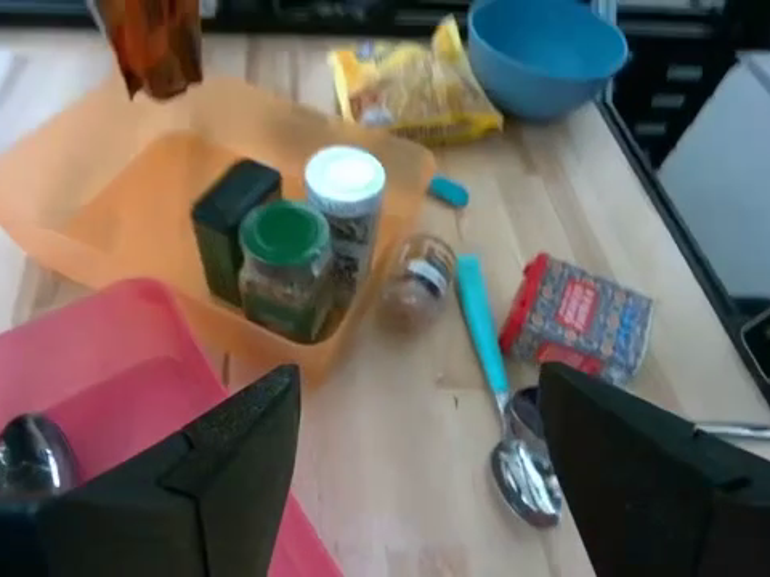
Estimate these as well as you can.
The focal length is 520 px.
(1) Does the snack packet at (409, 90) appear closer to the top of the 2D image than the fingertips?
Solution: Yes
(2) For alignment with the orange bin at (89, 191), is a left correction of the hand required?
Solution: Yes
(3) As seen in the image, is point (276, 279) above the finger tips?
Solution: Yes
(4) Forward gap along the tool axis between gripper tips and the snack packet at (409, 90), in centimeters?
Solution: Around 38.4 cm
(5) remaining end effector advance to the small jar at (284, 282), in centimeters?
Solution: Around 15.2 cm
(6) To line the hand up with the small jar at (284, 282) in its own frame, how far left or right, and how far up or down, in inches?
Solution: Left: 2.2 in, down: 1.2 in
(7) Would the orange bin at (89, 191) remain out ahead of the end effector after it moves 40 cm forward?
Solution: No
